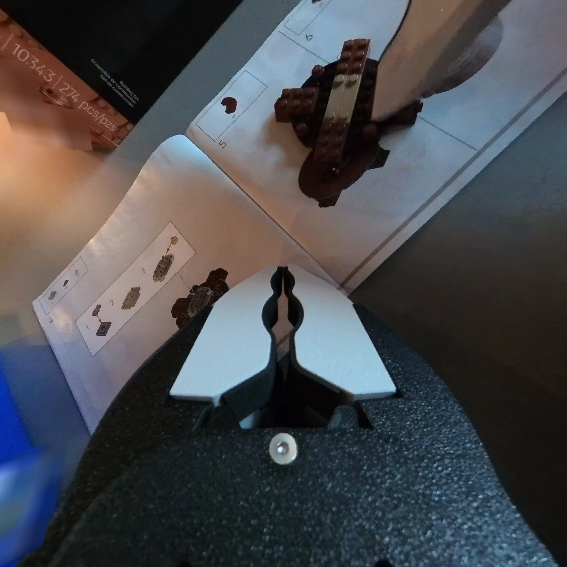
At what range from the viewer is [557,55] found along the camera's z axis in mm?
123

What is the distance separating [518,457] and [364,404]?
0.103 m

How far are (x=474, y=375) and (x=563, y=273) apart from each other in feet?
0.202

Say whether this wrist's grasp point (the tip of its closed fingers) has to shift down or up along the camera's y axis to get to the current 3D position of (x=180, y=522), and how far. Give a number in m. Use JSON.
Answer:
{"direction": "down", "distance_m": 0.050}

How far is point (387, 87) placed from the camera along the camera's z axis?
0.101 m

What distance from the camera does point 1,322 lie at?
0.215 metres

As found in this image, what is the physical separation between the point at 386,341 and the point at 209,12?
10.46 inches

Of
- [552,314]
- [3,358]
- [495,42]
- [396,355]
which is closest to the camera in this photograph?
[396,355]

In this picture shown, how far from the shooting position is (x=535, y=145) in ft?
0.394

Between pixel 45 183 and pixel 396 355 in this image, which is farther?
pixel 45 183

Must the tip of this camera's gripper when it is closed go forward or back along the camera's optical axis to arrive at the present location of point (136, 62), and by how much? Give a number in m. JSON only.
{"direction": "forward", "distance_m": 0.031}

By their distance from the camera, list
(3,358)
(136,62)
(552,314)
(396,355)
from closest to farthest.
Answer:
(396,355) → (552,314) → (136,62) → (3,358)

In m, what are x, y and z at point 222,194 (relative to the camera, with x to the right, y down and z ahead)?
(-0.043, -0.063, 0.169)

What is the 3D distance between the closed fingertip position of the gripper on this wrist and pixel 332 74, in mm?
127

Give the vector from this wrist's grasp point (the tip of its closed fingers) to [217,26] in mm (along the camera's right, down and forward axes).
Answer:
(-53, -198, 48)

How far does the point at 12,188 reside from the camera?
0.240m

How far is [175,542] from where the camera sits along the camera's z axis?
0.039 m

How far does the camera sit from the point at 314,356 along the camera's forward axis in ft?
0.243

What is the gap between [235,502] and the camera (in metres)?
0.043

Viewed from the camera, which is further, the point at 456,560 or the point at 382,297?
the point at 382,297

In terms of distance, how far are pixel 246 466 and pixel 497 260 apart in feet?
0.464

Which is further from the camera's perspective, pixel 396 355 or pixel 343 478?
pixel 396 355

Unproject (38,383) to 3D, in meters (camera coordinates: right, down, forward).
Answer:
(-0.197, 0.080, 0.191)

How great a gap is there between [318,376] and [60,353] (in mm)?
225

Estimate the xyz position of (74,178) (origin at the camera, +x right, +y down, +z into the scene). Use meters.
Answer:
(-0.190, -0.095, 0.216)

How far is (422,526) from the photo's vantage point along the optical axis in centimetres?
4.0

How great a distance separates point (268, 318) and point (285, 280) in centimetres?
3.0
